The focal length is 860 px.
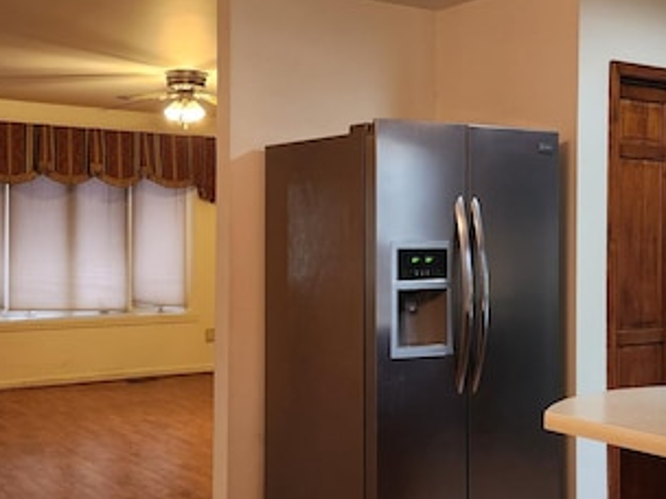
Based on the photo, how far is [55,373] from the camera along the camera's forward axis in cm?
705

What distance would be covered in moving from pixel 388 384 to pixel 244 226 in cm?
97

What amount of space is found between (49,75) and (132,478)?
9.07ft

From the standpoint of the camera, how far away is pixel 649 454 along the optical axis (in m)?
1.97

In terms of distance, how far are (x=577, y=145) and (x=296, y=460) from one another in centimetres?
169

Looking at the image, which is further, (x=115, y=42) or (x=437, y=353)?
(x=115, y=42)

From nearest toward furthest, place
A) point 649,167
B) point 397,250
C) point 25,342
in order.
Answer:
point 397,250 → point 649,167 → point 25,342

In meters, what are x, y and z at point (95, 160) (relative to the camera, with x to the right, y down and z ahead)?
(-2.01, -0.75, 7.08)

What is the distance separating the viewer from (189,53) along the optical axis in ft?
16.3

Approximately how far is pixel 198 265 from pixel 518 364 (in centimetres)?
492

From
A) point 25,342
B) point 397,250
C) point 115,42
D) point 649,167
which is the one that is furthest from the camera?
point 25,342

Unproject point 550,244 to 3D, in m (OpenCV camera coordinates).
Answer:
(0.84, -0.02, 3.45)

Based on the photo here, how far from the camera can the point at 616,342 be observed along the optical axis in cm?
370

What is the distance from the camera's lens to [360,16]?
3869mm

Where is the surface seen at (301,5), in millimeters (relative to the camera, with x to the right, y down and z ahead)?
(-141, -1058, 3681)

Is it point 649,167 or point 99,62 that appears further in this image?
point 99,62

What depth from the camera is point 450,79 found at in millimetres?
4099

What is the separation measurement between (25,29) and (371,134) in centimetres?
232

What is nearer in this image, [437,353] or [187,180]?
[437,353]

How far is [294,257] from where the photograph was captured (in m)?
3.41

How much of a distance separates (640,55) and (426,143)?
47.3 inches

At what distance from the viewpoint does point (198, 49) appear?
485 cm

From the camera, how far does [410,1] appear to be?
3.93 m
